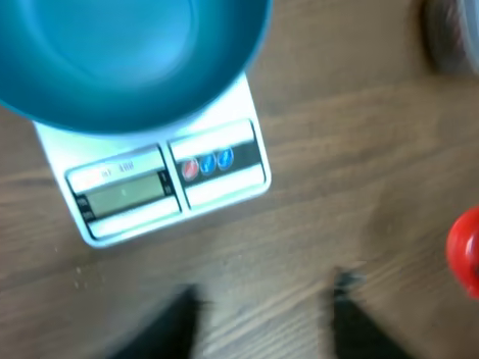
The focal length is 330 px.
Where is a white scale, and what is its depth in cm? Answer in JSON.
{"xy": [142, 180], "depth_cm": 24.8}
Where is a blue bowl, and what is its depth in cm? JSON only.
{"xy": [106, 66], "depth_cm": 21.8}
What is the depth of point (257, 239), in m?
0.300
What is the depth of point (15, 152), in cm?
23.8
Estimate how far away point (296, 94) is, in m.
0.298
